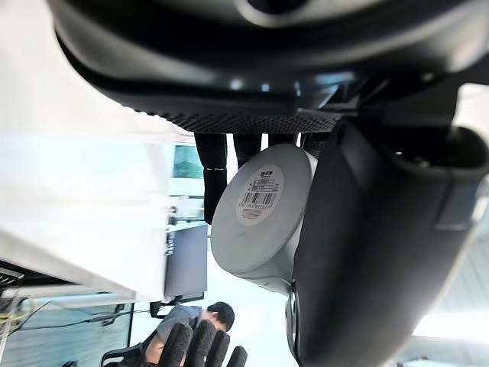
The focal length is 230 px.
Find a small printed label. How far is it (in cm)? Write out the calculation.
Location: (258, 198)
Edge pixels: (244, 225), (276, 166)
Span in the image = sqrt((276 - 244)^2 + (225 - 166)^2) = 67 px
Real span ≈ 3.1 cm
Distance from the camera = focal length * real span / span in the image = 230 * 3.1 / 67 = 10.6 cm
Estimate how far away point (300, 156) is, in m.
0.096
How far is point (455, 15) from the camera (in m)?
0.035
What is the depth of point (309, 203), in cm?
6.3
